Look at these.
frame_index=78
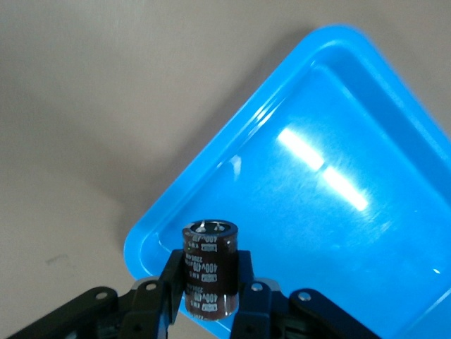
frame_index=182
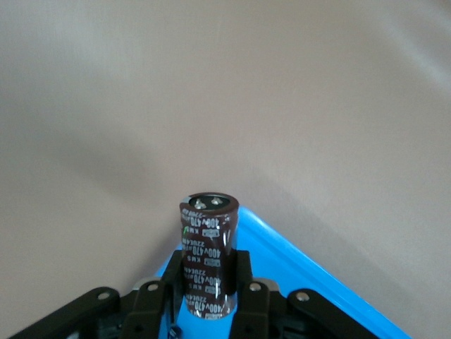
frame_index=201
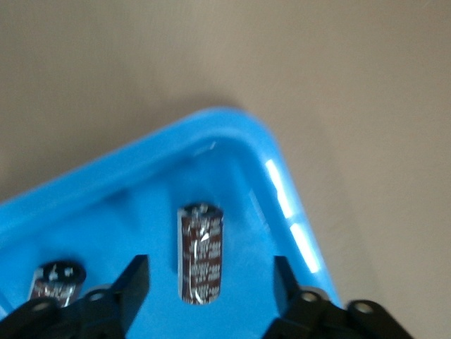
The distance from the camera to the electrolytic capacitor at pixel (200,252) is 7.0 inches.
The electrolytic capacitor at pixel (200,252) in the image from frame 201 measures 1.2 inches across.
